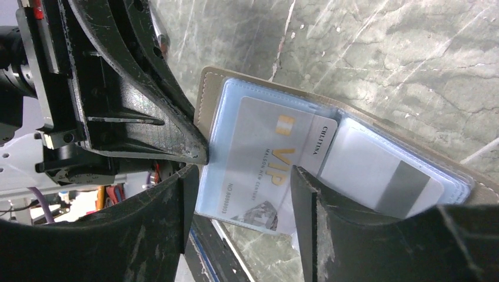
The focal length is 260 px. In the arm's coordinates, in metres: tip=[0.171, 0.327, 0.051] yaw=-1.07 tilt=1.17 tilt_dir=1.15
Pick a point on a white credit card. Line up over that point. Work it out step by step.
White credit card: pixel (283, 135)
Spot straight below the gripper: (251, 170)
Offset right in the picture ≈ 0.018 m
Offset up in the picture ≈ 0.021 m
Picture right, in the arm's axes = (cos(yaw), sin(yaw)) = (cos(-1.07), sin(-1.07)) = (0.480, -0.877)
Picture up, in the arm's axes = (-sin(yaw), cos(yaw)) = (0.877, 0.480)
Move = offset right * picture right + offset up * picture up = 0.018 * (0.480, -0.877) + 0.021 * (0.877, 0.480) = (0.027, -0.006) m
Target = tip + move = (0.171, 0.327) + (0.027, -0.006) = (0.198, 0.321) m
Length of the move = sqrt(0.027^2 + (-0.006)^2) = 0.028 m
Lined up already (within 0.02 m)? 0.028 >= 0.02, so no
